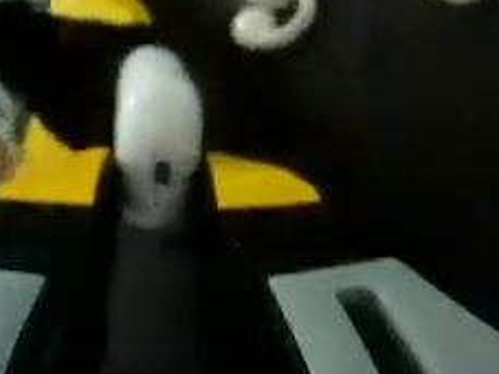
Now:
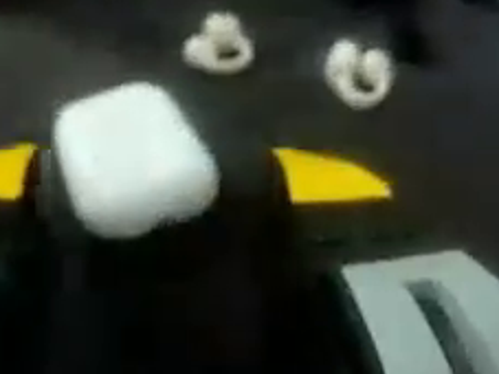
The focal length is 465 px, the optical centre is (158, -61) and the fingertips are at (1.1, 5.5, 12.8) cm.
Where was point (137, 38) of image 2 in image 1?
[201, 48]
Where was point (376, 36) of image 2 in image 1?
out of view
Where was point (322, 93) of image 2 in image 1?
[420, 6]
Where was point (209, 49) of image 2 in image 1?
[263, 16]
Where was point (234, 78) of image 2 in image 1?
[301, 44]
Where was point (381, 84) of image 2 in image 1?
out of view
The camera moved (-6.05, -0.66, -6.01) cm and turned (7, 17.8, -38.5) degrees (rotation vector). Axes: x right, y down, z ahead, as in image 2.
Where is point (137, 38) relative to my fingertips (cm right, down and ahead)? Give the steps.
Same point in image 1: (201, 48)
Lens distortion: small
Without the rotation = (201, 48) rotated by (-7, -17.8, 38.5) degrees = (-40, 66)
Disparity in x = -40 − 137 = -177 px
Pixels from centre = -40 − 158 = -198 px
Depth = (focal length × move right − pixels from centre × move ahead) ÷ disparity = (465 × (-6.05) − (-198) × (-6.01)) ÷ (-177) = (-2813.25 − 1189.98) ÷ (-177) = -4003.23 ÷ (-177) = 22.6 cm
Right of the camera = (x − centre x) × depth ÷ focal length = (137 − 158) × 22.6 ÷ 465 = -1.0 cm
Down from the camera = (y − centre y) × depth ÷ focal length = (38 − (-61)) × 22.6 ÷ 465 = 4.8 cm
Offset = (right, down, depth) − fingertips = (-1.0, 4.8, 22.6) − (1.1, 5.5, 12.8) = (-2.1, -0.7, 9.8) cm
Between the fingers? no
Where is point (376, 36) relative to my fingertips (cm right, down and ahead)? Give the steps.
Same point in image 1: out of view, so can't triangulate
Depth by eye ≈ 20.2 cm
Right of the camera ≈ 10.5 cm
Down from the camera ≈ 4.6 cm
Offset = (right, down, depth) − fingertips = (10.5, 4.6, 20.2) − (1.1, 5.5, 12.8) = (9.4, -0.9, 7.4) cm
Between the fingers? no
